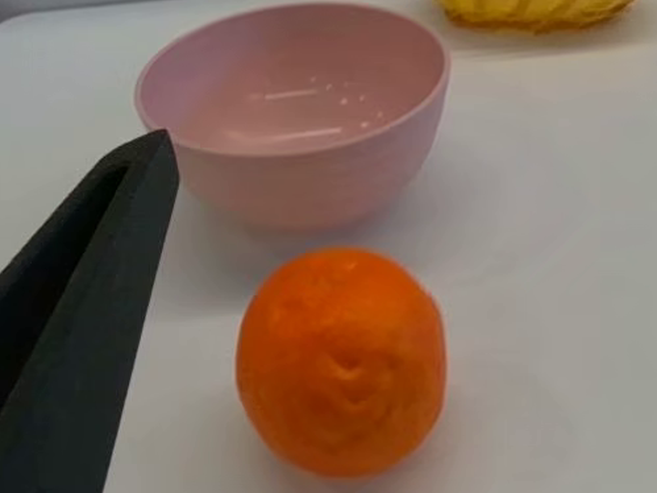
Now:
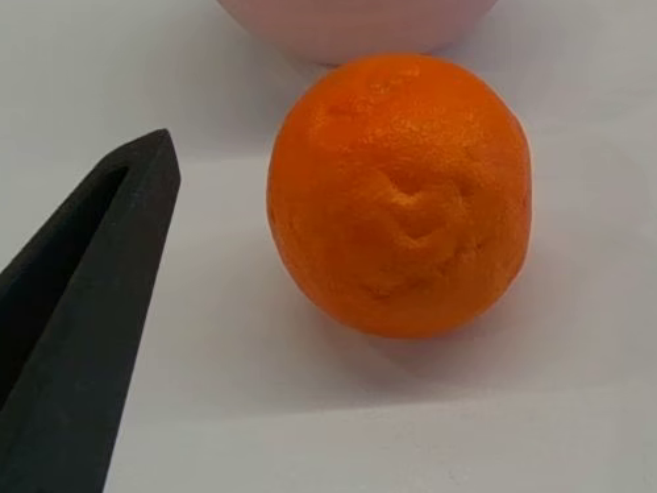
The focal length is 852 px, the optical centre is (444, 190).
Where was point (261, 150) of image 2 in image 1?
[227, 318]
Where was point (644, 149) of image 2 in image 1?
[542, 297]
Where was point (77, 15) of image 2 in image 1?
[49, 184]
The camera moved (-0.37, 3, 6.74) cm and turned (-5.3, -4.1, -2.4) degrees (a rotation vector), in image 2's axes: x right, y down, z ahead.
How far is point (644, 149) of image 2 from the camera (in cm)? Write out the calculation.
Match in image 1: (542, 297)
Lens distortion: small
With the camera's turn undone = (542, 297) rotated by (5.3, 4.1, 2.4) degrees = (600, 224)
Parallax in y = 224 - 149 = 75 px
Pixels from centre = 224 - 190 = 34 px
Depth = (focal length * move down - pixels from centre * move ahead) / parallax = (852 * 3 - 34 * 6.74) / 75 = (2556 - 229.16) / 75 = 2326.84 / 75 = 31.0 cm
